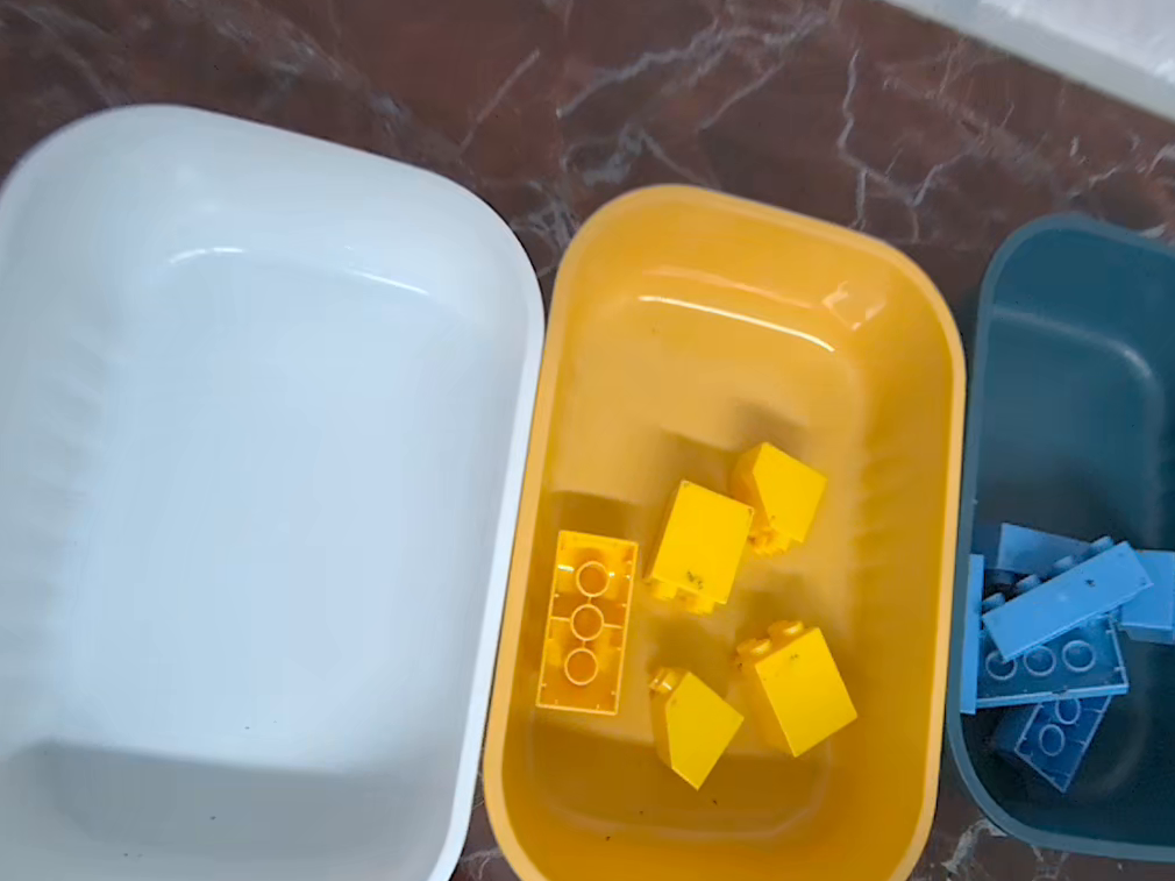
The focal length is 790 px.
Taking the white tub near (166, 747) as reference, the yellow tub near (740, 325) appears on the right side in the photo.
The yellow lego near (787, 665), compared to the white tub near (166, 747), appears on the right side in the image.
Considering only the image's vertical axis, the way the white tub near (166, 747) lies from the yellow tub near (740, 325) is down.
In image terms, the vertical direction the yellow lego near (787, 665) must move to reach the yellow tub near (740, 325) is up.
